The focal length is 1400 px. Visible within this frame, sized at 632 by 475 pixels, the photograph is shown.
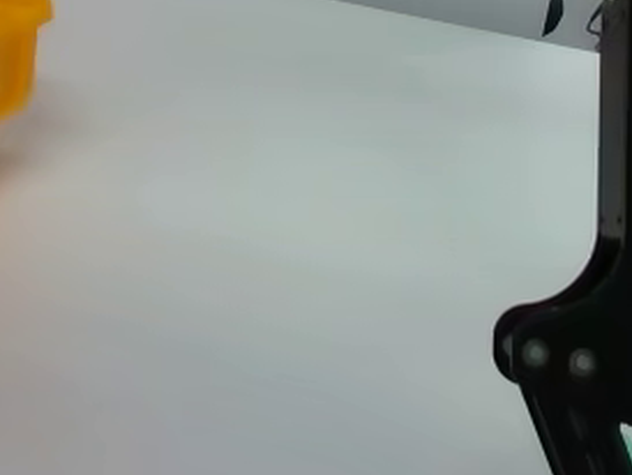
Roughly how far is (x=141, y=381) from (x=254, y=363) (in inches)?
1.42

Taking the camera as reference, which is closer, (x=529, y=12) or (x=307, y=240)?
(x=307, y=240)

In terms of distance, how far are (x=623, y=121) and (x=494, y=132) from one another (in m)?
0.359

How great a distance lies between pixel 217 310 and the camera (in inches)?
17.31

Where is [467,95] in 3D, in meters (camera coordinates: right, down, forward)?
(0.073, -0.069, 0.677)

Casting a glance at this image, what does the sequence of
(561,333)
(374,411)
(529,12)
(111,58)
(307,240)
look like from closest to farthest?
(561,333) < (374,411) < (307,240) < (111,58) < (529,12)

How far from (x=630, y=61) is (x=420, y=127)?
349 millimetres

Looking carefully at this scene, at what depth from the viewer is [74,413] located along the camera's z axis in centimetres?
37.5

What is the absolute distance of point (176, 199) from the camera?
0.511 m

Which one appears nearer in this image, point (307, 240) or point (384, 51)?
point (307, 240)

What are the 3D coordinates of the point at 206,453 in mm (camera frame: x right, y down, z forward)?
(-28, 56, 367)

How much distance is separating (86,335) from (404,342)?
0.098 metres

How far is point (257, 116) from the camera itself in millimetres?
606

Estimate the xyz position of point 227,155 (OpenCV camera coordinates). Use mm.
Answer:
(-35, -33, 559)

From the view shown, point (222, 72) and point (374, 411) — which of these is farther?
point (222, 72)

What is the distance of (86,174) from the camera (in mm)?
521

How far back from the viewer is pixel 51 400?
379 millimetres

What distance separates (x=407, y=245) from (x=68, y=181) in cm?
12.6

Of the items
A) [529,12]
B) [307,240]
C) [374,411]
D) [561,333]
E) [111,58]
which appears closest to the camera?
[561,333]

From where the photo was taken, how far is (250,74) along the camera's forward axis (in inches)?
25.77

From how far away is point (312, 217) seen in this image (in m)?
0.514

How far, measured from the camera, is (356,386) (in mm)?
410

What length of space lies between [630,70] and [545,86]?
0.440m
